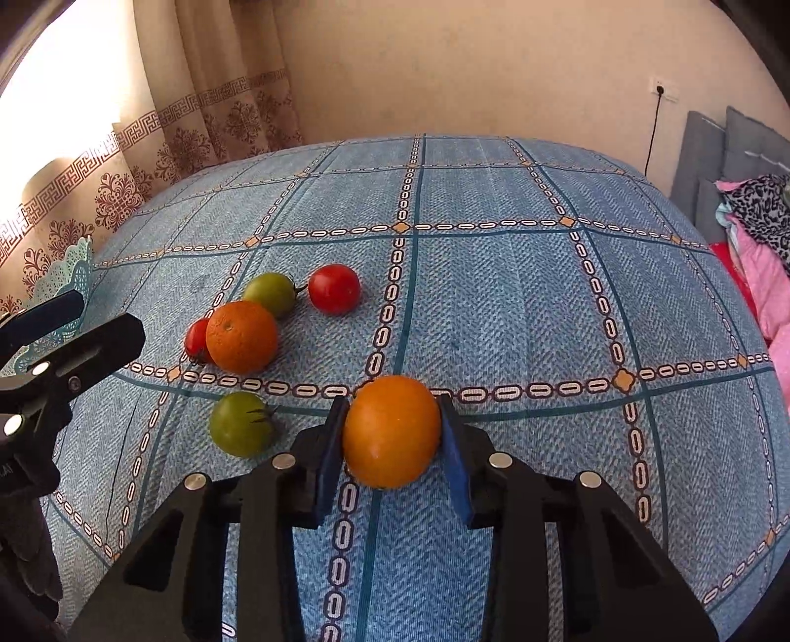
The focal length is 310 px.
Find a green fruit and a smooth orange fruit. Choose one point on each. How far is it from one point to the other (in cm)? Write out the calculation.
Green fruit: pixel (240, 422), depth: about 11.0 cm
Smooth orange fruit: pixel (393, 420), depth: about 9.7 cm
Offset in the image plane: about 6.3 cm
Depth offset = 11.0 - 9.7 = 1.3 cm
Distance = sqrt(offset in the image plane^2 + depth offset^2) = sqrt(6.3^2 + 1.3^2) = 6.4 cm
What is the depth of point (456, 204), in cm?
23.0
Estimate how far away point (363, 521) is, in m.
0.102
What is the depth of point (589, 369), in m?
0.127
